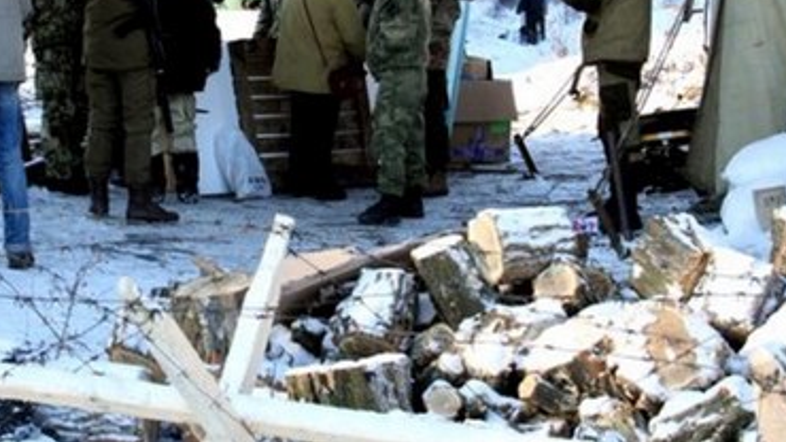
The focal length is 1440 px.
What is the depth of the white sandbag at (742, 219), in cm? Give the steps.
Endpoints: (735, 187), (758, 253)
True size ≈ 35.5 cm
Size in pixels = √((758 - 735)² + (253 - 187)²) = 70 px
Distance from the camera = focal length × true size / size in pixels = 1440 × 35.5 / 70 = 730.3 cm
